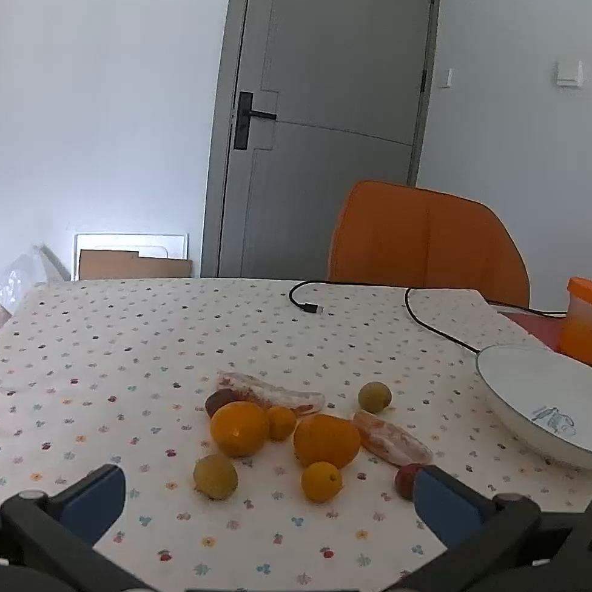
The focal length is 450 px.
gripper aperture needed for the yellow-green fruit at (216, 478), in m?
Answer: 0.026 metres
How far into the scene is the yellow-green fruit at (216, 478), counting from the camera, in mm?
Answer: 259 millimetres
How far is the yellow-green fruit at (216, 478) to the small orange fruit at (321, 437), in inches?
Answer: 2.8 inches
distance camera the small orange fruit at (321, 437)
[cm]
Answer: 28.6 centimetres
